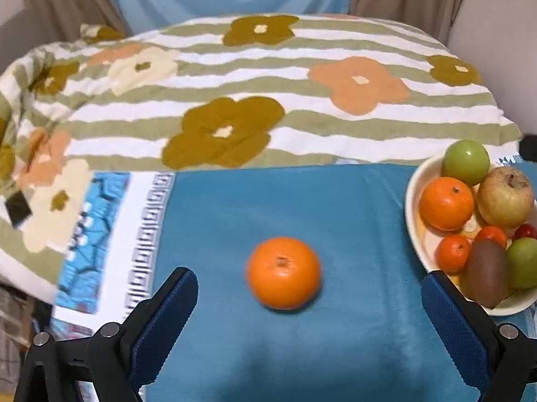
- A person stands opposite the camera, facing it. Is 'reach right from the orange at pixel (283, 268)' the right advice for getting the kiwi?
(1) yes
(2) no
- 2
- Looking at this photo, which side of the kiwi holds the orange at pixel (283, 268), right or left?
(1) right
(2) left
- 2
